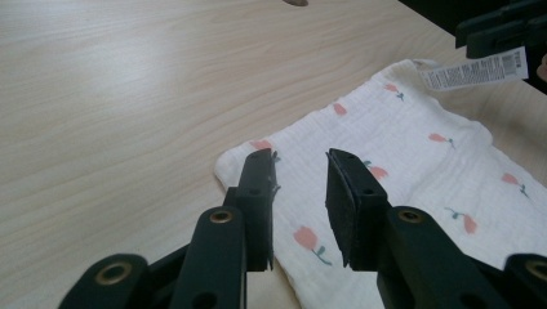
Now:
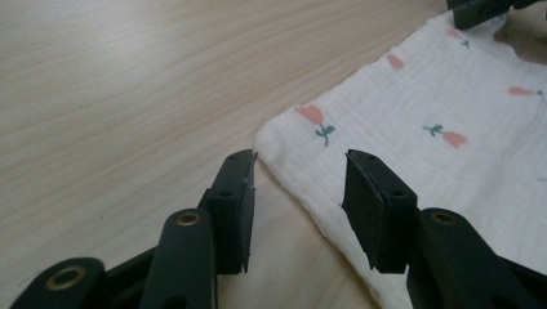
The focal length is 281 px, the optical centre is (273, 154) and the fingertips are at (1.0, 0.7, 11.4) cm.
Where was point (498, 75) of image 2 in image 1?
[424, 123]
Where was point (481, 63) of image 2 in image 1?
[411, 113]
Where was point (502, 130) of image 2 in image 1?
[416, 168]
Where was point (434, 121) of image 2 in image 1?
[364, 158]
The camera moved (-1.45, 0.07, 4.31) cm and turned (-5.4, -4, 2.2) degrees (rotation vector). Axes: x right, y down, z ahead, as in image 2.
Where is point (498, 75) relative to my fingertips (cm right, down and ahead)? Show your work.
Match in image 1: (424, 123)
Lens distortion: small
Without the rotation = (424, 123) rotated by (5.4, 4, -2.2) degrees = (451, 87)
Shift in x = 451 - 498 = -47 px
Pixels from centre = 451 - 273 = 178 px
Depth = (focal length * move right - pixels from centre * move ahead) / shift = (281 * (-1.45) - 178 * 4.31) / (-47) = (-407.45 - 767.18) / (-47) = -1174.63 / (-47) = 25.0 cm
Right of the camera: about 20.3 cm
Down from the camera: about -7.1 cm
From the fingertips = (right, down, depth) - fingertips = (20.3, -7.1, 25.0) - (1.0, 0.7, 11.4) = (19.3, -7.8, 13.6) cm
Is that point where the fingertips would close? no
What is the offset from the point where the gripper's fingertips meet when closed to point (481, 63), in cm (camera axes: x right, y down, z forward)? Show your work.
Match in image 1: (411, 113)
Lens distortion: small
Without the rotation = (411, 113) rotated by (5.4, 4, -2.2) degrees = (437, 77)
Shift in x = 437 - 481 = -44 px
Pixels from centre = 437 - 273 = 164 px
Depth = (focal length * move right - pixels from centre * move ahead) / shift = (281 * (-1.45) - 164 * 4.31) / (-44) = (-407.45 - 706.84) / (-44) = -1114.29 / (-44) = 25.3 cm
Right of the camera: about 19.0 cm
Down from the camera: about -8.3 cm
From the fingertips = (right, down, depth) - fingertips = (19.0, -8.3, 25.3) - (1.0, 0.7, 11.4) = (18.0, -9.0, 13.9) cm
Is that point where the fingertips would close? no
